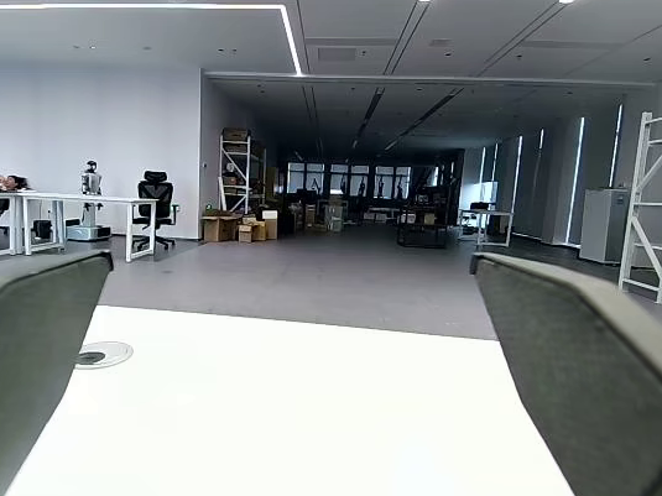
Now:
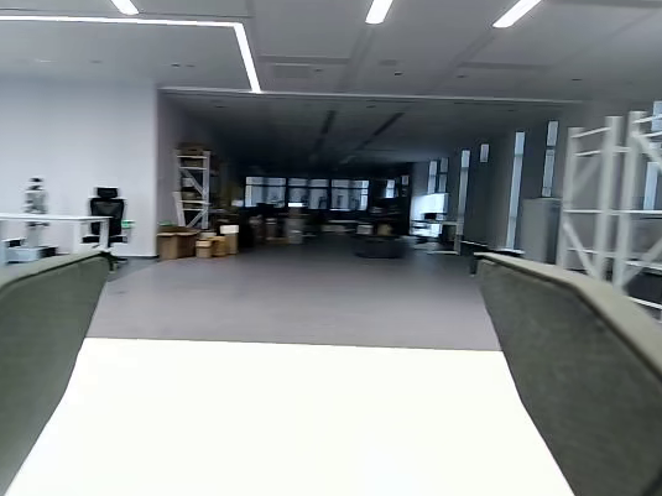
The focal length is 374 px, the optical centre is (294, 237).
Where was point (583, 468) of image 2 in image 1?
on the gripper
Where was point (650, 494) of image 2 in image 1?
on the gripper
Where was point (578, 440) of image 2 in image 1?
on the gripper
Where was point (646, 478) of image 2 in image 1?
on the gripper
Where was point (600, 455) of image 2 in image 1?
on the gripper
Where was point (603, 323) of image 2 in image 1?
on the gripper
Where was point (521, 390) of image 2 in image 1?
on the gripper
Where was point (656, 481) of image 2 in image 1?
on the gripper
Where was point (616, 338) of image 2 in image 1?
on the gripper
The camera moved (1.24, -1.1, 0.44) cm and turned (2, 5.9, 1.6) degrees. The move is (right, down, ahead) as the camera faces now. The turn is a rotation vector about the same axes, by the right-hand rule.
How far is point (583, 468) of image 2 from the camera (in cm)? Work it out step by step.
Same point in image 1: it moves with the camera, so can't triangulate
Estimated depth ≈ 6.5 cm
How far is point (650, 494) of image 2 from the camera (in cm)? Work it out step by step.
Same point in image 1: it moves with the camera, so can't triangulate
Estimated depth ≈ 5.2 cm
